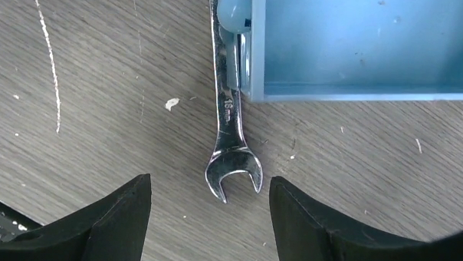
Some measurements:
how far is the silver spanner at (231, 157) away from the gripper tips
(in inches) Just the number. 1.5
